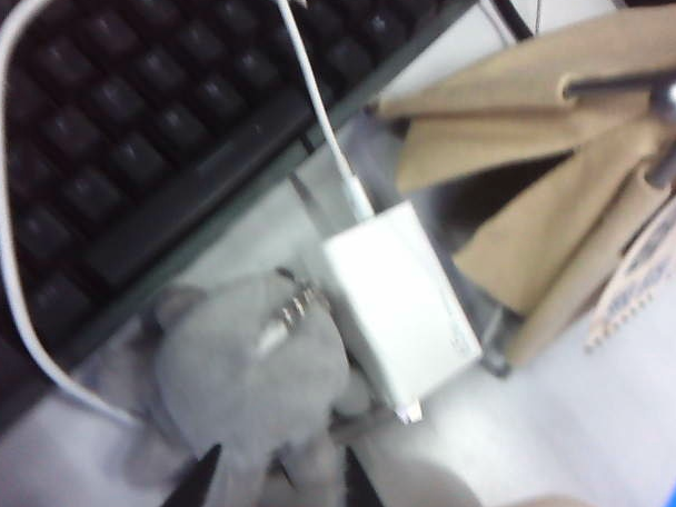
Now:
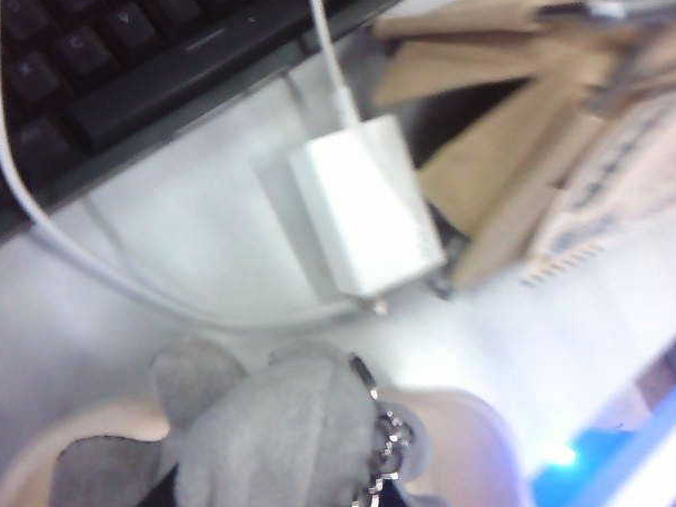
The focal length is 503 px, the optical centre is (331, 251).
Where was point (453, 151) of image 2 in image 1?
[492, 229]
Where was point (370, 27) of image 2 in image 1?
[372, 108]
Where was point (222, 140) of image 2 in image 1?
[242, 251]
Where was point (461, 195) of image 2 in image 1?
[508, 272]
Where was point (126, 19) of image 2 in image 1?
[130, 151]
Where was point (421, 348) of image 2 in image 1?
[488, 438]
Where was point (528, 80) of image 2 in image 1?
[571, 155]
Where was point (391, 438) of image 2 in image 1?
out of view
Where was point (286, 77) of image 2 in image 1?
[293, 177]
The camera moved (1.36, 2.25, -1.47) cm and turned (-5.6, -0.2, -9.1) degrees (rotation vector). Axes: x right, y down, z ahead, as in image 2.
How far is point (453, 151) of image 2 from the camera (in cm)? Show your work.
In image 1: (492, 229)
Lens distortion: small
With the camera's turn undone = (492, 229) rotated by (5.6, 0.2, 9.1) degrees = (500, 206)
Parallax in y = 206 − 151 = 55 px
Pixels from centre = 206 − 251 = -45 px
Depth = (focal length × move down − pixels from centre × move ahead) / parallax = (503 × 2.25 − (-45) × (-1.47)) / 55 = (1131.75 − 66.15) / 55 = 1065.6 / 55 = 19.4 cm
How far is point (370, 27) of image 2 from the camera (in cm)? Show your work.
In image 1: (372, 108)
Lens distortion: small
With the camera's turn undone = (372, 108) rotated by (5.6, 0.2, 9.1) degrees = (402, 62)
Parallax in y = 62 − 27 = 35 px
Pixels from centre = 62 − 251 = -189 px
Depth = (focal length × move down − pixels from centre × move ahead) / parallax = (503 × 2.25 − (-189) × (-1.47)) / 35 = (1131.75 − 277.83) / 35 = 853.92 / 35 = 24.4 cm
